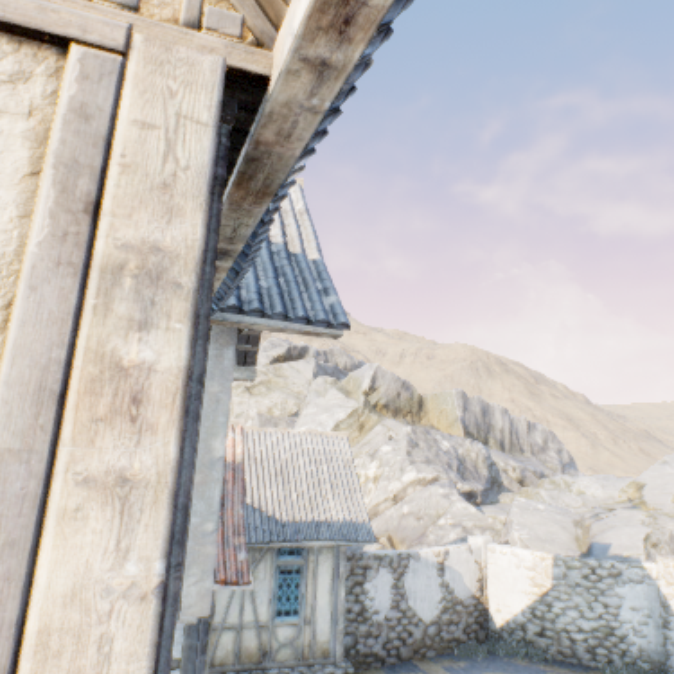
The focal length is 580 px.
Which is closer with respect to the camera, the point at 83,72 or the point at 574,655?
the point at 83,72

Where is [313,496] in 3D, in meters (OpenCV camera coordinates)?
(-0.67, 4.56, 17.33)

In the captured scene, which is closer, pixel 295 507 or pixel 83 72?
pixel 83 72

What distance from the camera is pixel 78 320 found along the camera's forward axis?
1.78 m

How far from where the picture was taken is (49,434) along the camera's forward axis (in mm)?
1690

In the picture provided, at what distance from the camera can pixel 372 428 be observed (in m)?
39.7

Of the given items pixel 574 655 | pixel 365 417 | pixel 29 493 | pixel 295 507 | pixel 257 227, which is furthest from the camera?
pixel 365 417

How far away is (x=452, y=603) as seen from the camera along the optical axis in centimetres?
1926

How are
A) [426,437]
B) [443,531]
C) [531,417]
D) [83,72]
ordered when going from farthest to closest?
[531,417] > [426,437] > [443,531] > [83,72]

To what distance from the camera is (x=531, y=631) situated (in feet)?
63.0

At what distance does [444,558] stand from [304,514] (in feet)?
18.3

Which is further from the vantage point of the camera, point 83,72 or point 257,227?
point 257,227

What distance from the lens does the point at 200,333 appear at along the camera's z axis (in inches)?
85.4

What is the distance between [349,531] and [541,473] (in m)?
26.3

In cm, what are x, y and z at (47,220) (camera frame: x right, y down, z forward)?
(-90, -37, 178)

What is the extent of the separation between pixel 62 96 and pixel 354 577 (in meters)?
17.2

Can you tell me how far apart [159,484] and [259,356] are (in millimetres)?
52120

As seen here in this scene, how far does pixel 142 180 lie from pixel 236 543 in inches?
422

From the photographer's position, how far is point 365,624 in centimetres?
1724

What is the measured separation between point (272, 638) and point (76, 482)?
15907 mm

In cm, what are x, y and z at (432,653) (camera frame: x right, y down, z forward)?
(292, 952, 1855)

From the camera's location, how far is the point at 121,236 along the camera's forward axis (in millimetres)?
1885

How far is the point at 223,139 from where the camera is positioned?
92.0 inches
